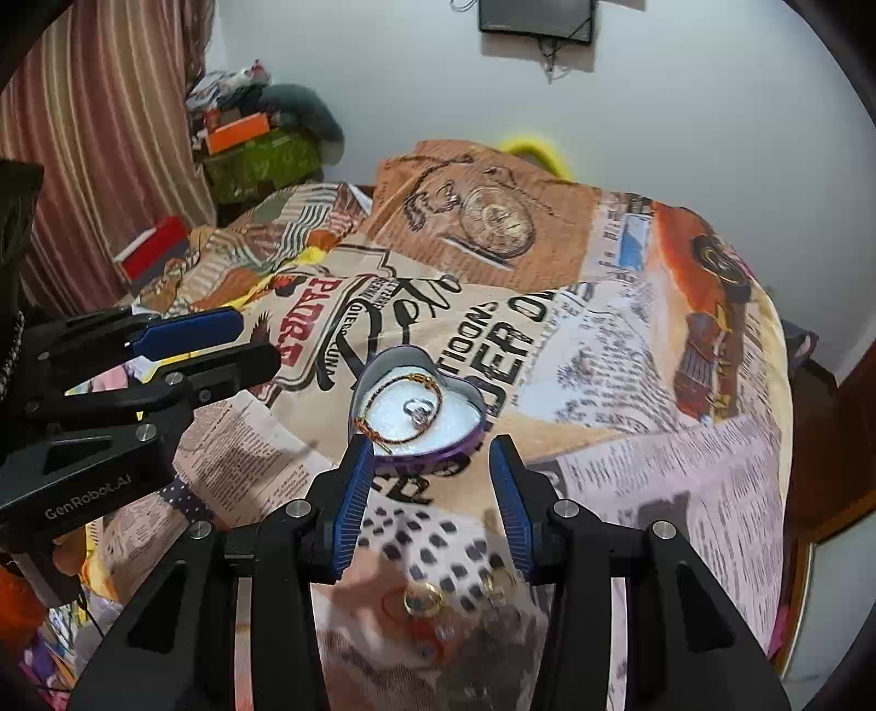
**Question:** Sweeping your eyes across from the right edge, would the red box seen at <156, 246> be seen after or before the midpoint?
**Answer:** after

**Question:** Is the red box seen at <156, 246> closer to the left or right edge of the photo?
**Answer:** left

